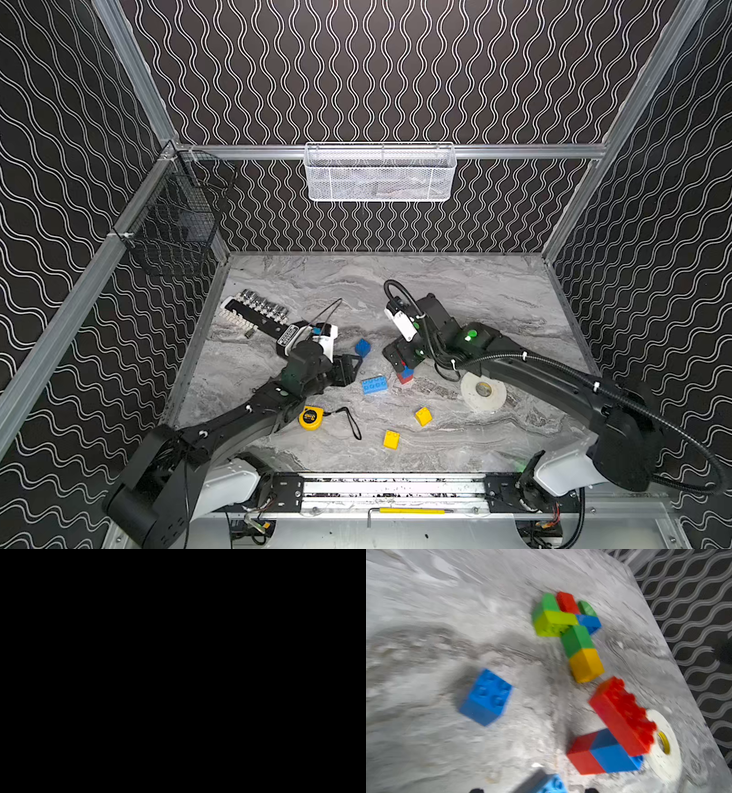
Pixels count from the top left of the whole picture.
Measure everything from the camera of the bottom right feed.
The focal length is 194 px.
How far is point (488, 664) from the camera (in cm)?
22.1
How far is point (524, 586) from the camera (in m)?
0.310
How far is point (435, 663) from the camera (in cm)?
18.9
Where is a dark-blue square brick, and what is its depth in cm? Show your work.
Position in the image: (486, 696)
Edge pixels: (474, 720), (499, 677)
Span in pixels = √((499 − 474)² + (720 − 677)²) = 50 px
Physical span ≈ 4.5 cm
Distance from the camera = focal length × physical span / span in pixels = 194 × 4.5 / 50 = 17.5 cm
